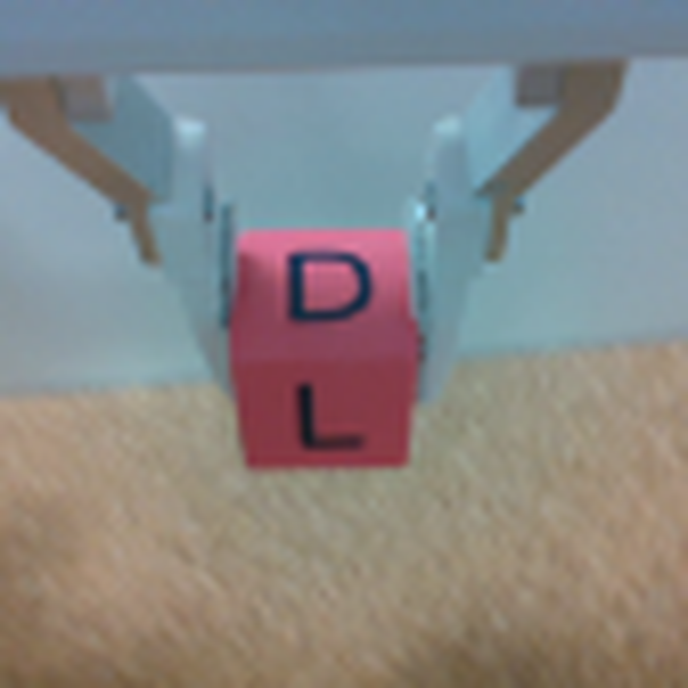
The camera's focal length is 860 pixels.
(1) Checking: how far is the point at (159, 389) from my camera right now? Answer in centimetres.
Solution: 34.2 centimetres
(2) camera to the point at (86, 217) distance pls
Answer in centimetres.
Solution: 31.6 centimetres
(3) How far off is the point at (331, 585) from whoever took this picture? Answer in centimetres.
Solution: 29.4 centimetres
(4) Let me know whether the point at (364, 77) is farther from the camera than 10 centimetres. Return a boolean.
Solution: True
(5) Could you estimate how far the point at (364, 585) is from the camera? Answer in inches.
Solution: 11.5 inches
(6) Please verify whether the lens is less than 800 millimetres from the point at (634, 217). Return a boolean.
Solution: True
